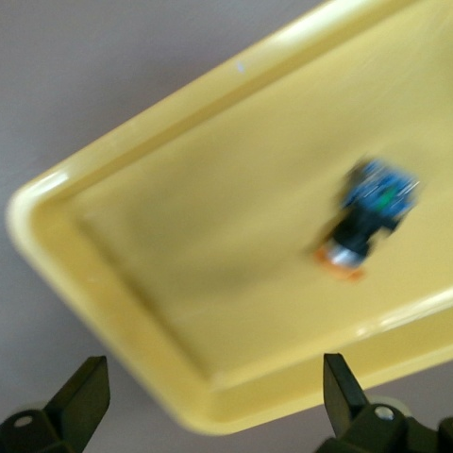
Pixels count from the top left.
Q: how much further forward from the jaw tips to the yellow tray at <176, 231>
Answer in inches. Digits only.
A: 4.2
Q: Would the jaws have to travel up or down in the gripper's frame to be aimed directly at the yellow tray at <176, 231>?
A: up
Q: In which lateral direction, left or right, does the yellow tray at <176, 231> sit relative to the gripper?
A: left
